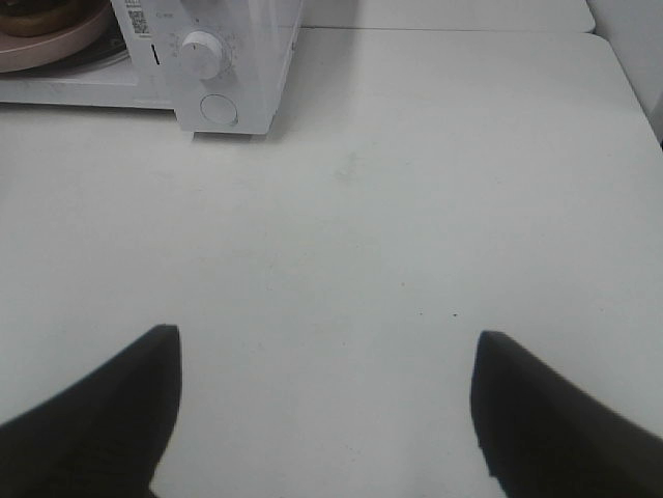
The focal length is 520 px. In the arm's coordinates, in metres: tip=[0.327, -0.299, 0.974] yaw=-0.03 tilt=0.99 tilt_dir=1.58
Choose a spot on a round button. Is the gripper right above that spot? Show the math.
Round button: at (218, 108)
Where the gripper would land: below the picture
Gap right in the picture ≈ -0.117 m
Gap up in the picture ≈ 0.349 m
Picture right, in the arm's axes = (cos(yaw), sin(yaw)) = (cos(-0.03), sin(-0.03)) = (1.000, -0.030)
Picture up, in the arm's axes = (-sin(yaw), cos(yaw)) = (0.030, 1.000)
Move = gap right × picture right + gap up × picture up = -0.117 × (1.000, -0.030) + 0.349 × (0.030, 1.000) = (-0.107, 0.353) m
Target = tip + move = (0.327, -0.299) + (-0.107, 0.353) = (0.220, 0.054) m
Length of the move = √((-0.107)² + 0.353²) = 0.369 m
Lined up (within 0.02 m)? 0.369 ≥ 0.02, so no
